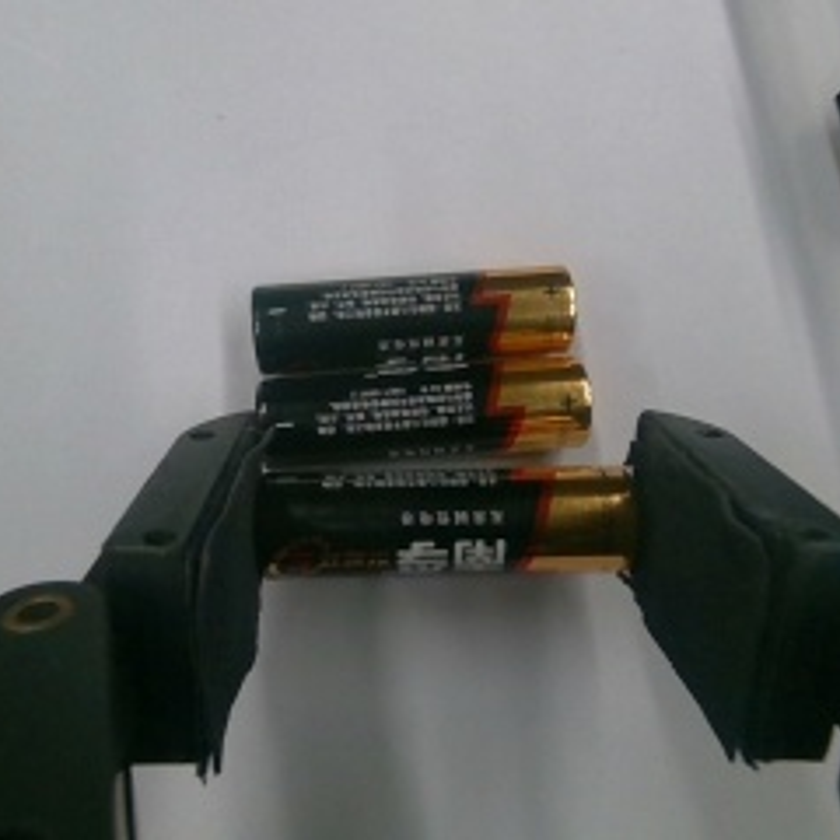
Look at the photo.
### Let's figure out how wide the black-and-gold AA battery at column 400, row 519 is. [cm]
1.1 centimetres

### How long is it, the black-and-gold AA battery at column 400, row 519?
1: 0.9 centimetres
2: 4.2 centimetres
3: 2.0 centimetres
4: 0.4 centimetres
2

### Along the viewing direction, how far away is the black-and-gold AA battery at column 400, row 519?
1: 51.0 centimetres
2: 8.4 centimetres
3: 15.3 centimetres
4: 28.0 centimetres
2

